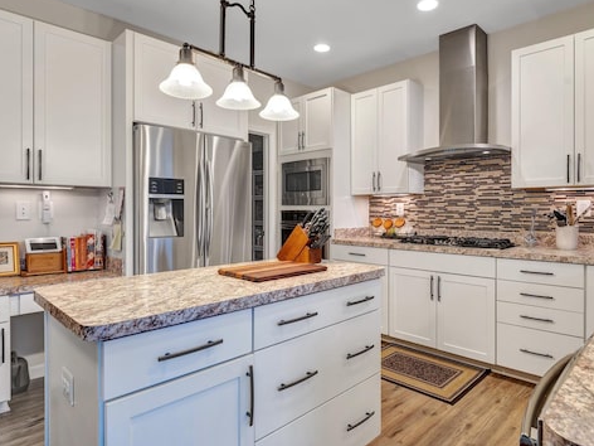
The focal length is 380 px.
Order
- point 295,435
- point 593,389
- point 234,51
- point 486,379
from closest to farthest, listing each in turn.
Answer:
1. point 593,389
2. point 295,435
3. point 486,379
4. point 234,51

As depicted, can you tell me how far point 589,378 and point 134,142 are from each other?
9.87 ft

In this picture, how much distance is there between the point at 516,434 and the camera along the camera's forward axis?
2.01 m

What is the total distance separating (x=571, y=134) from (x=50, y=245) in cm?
385

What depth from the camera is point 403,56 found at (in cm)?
373

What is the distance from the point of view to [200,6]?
116 inches

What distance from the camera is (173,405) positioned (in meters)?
1.19

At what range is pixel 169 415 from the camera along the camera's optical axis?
1.18 meters

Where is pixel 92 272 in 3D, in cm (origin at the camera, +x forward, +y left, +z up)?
(302, 151, -36)

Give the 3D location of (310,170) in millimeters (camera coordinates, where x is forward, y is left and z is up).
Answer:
(4045, -155, 565)

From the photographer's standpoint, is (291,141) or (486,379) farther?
(291,141)

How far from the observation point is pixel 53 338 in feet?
4.67

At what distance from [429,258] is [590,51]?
1855 mm

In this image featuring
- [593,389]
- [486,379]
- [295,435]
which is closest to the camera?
[593,389]

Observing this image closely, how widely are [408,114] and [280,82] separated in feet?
6.51

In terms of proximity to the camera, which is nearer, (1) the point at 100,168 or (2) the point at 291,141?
(1) the point at 100,168

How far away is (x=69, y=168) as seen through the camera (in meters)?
2.88

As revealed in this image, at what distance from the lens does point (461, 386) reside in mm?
2563

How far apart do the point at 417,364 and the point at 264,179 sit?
2571mm

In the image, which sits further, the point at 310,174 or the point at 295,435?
the point at 310,174

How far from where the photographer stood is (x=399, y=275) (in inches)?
127

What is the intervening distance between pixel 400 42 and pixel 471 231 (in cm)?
188

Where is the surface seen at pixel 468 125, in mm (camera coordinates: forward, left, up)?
(3141, -1501, 853)
